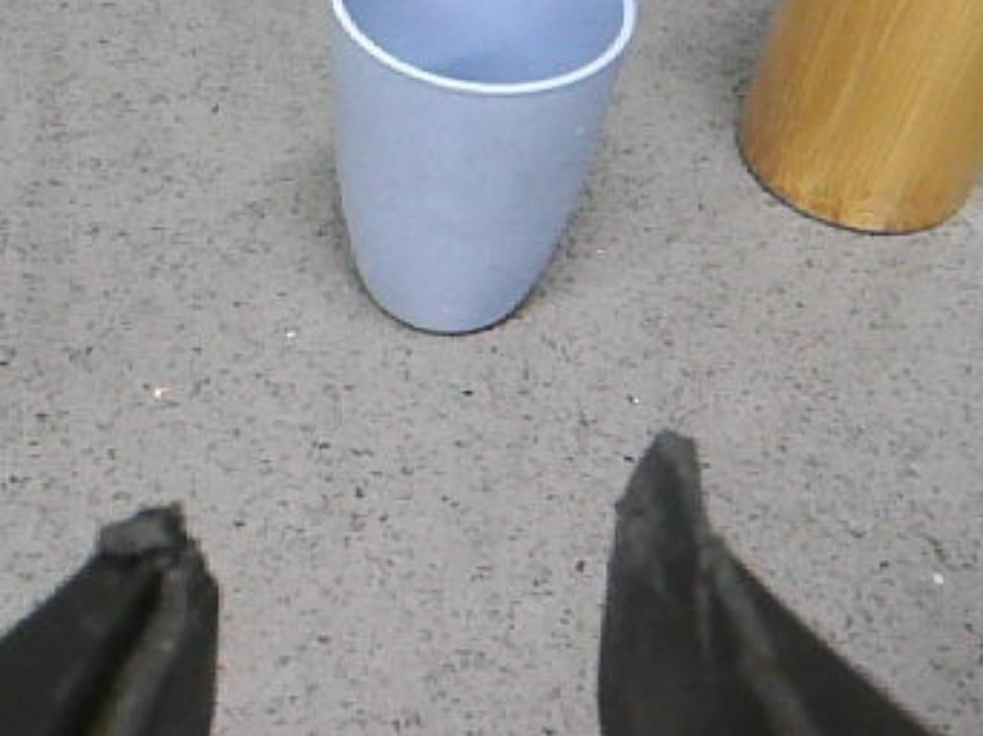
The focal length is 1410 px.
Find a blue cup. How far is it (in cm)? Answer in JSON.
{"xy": [484, 24], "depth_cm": 40.6}
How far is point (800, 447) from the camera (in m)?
0.405
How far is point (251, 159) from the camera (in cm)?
46.6
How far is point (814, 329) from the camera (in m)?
0.436
